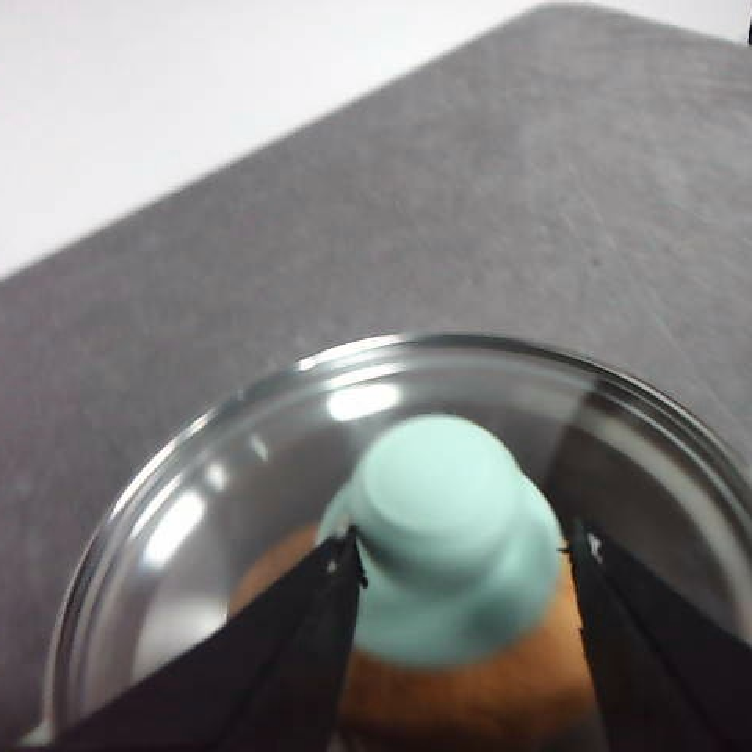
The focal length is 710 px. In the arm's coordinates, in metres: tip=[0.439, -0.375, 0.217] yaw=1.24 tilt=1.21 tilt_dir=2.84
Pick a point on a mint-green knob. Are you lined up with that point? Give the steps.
Mint-green knob: pixel (448, 519)
Spot straight below the gripper: (473, 547)
Offset right in the picture ≈ -0.004 m
Offset up in the picture ≈ 0.003 m
Picture right, in the arm's axes = (cos(yaw), sin(yaw)) = (cos(1.24), sin(1.24)) = (0.325, 0.946)
Picture up, in the arm's axes = (-sin(yaw), cos(yaw)) = (-0.946, 0.325)
Move = offset right × picture right + offset up × picture up = -0.004 × (0.325, 0.946) + 0.003 × (-0.946, 0.325) = (-0.004, -0.003) m
Goal = tip + move = (0.439, -0.375) + (-0.004, -0.003) = (0.435, -0.378) m
Length of the move = √((-0.004)² + (-0.003)²) = 0.005 m
Lined up (within 0.02 m)? 0.005 < 0.02, so yes
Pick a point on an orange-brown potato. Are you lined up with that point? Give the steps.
Orange-brown potato: pixel (472, 690)
Spot straight below the gripper: (473, 547)
Offset right in the picture ≈ -0.003 m
Offset up in the picture ≈ -0.010 m
Picture right, in the arm's axes = (cos(yaw), sin(yaw)) = (cos(1.24), sin(1.24)) = (0.325, 0.946)
Picture up, in the arm's axes = (-sin(yaw), cos(yaw)) = (-0.946, 0.325)
Move = offset right × picture right + offset up × picture up = -0.003 × (0.325, 0.946) + (-0.010) × (-0.946, 0.325) = (0.008, -0.006) m
Goal = tip + move = (0.439, -0.375) + (0.008, -0.006) = (0.447, -0.381) m
Length of the move = √(0.008² + (-0.006)²) = 0.010 m
Lined up (within 0.02 m)? 0.010 < 0.02, so yes
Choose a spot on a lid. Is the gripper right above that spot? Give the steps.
Lid: pixel (270, 455)
Spot straight below the gripper: (473, 547)
Offset right in the picture ≈ -0.059 m
Offset up in the picture ≈ 0.061 m
Picture right, in the arm's axes = (cos(yaw), sin(yaw)) = (cos(1.24), sin(1.24)) = (0.325, 0.946)
Picture up, in the arm's axes = (-sin(yaw), cos(yaw)) = (-0.946, 0.325)
Move = offset right × picture right + offset up × picture up = -0.059 × (0.325, 0.946) + 0.061 × (-0.946, 0.325) = (-0.077, -0.036) m
Goal = tip + move = (0.439, -0.375) + (-0.077, -0.036) = (0.362, -0.411) m
Length of the move = √((-0.077)² + (-0.036)²) = 0.085 m
Lined up (within 0.02 m)? 0.085 ≥ 0.02, so no
